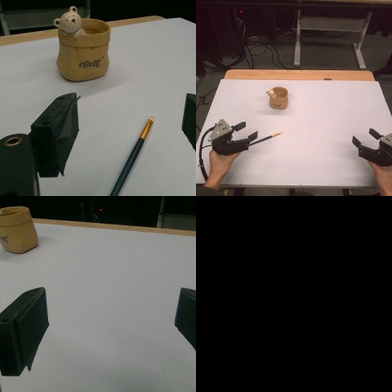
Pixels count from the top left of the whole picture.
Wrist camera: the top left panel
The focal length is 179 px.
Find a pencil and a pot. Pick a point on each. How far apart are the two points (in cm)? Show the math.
Pencil: at (135, 155), depth ~ 19.0 cm
Pot: at (83, 50), depth ~ 25.2 cm
Gap in the image plane ~ 14.4 cm
Depth gap = 25.2 - 19.0 = 6.2 cm
Total distance = sqrt(gap in the image plane**2 + depth gap**2) = sqrt(14.4**2 + 6.2**2) = 15.7 cm
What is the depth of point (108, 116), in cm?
23.4
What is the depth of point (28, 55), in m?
0.332
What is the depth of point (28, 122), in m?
0.211
